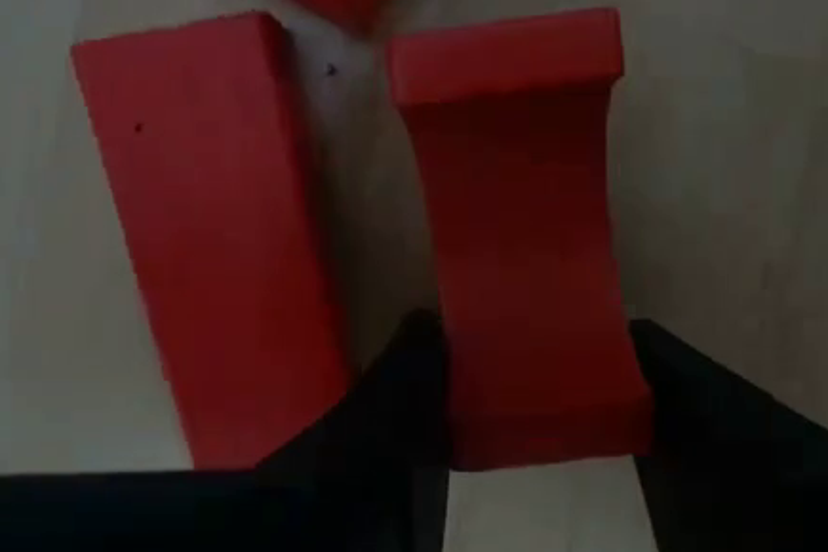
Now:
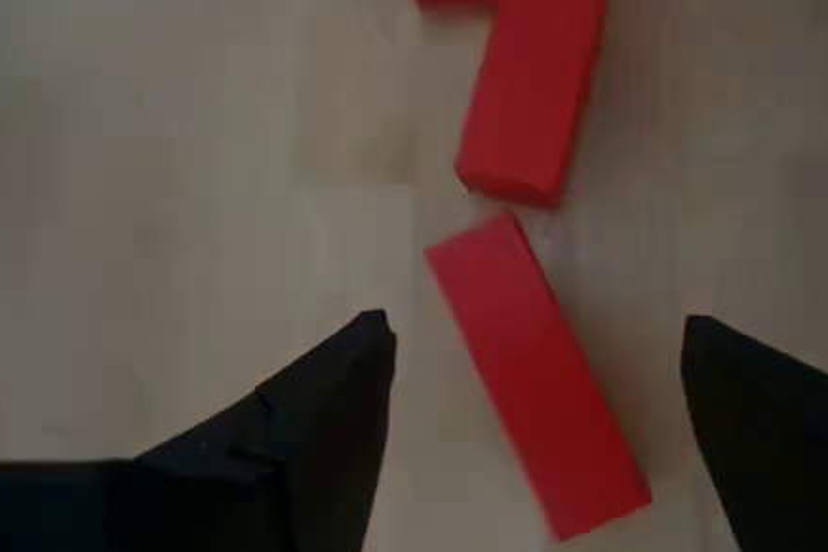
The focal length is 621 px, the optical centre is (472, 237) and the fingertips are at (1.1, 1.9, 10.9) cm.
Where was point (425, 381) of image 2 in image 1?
[61, 270]
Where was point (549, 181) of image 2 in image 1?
out of view
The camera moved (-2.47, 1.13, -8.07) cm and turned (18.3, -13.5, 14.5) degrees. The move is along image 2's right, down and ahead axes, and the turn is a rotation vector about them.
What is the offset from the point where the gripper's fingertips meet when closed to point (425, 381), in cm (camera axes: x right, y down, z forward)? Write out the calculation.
Match in image 1: (61, 270)
Lens distortion: small
Without the rotation = (61, 270) rotated by (-18.3, 13.5, -14.5) degrees = (264, 547)
Disparity in y = 547 - 381 = 166 px
Pixels from centre = 547 - 237 = 310 px
Depth = (focal length * move down - pixels from centre * move ahead) / disparity = (621 * 1.13 - 310 * (-8.07)) / 166 = (701.73 - (-2501.7)) / 166 = 3203.43 / 166 = 19.3 cm
Right of the camera = (x - centre x) * depth / focal length = (425 - 472) * 19.3 / 621 = -1.5 cm
Down from the camera = (y - centre y) * depth / focal length = (381 - 237) * 19.3 / 621 = 4.5 cm
Offset = (right, down, depth) - fingertips = (-1.5, 4.5, 19.3) - (1.1, 1.9, 10.9) = (-2.6, 2.6, 8.4) cm
Between the fingers? no
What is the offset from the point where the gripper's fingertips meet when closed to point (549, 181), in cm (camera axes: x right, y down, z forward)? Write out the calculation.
Match in image 1: out of view, so can't triangulate
Depth ~ 17.0 cm
Right of the camera = (x - centre x) * depth / focal length = (549 - 472) * 17.0 / 621 = 2.1 cm
Down from the camera = (y - centre y) * depth / focal length = (181 - 237) * 17.0 / 621 = -1.5 cm
Offset = (right, down, depth) - fingertips = (2.1, -1.5, 17.0) - (1.1, 1.9, 10.9) = (1.0, -3.4, 6.1) cm
Between the fingers? no
